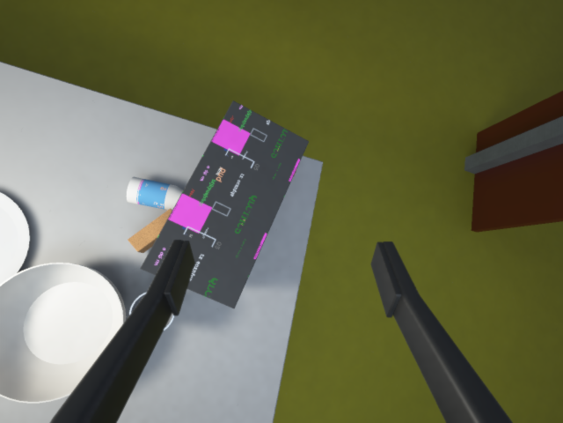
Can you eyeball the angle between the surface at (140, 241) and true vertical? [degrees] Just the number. 90
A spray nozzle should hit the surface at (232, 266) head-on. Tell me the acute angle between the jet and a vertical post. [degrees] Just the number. 0
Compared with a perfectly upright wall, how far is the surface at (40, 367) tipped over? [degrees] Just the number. 49
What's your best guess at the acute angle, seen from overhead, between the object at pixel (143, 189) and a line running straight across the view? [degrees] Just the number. 9
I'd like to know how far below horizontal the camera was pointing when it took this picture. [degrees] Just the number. 73
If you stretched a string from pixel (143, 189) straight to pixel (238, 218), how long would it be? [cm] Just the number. 26.0
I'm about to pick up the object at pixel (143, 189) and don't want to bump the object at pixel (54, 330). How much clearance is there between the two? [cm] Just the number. 11.2
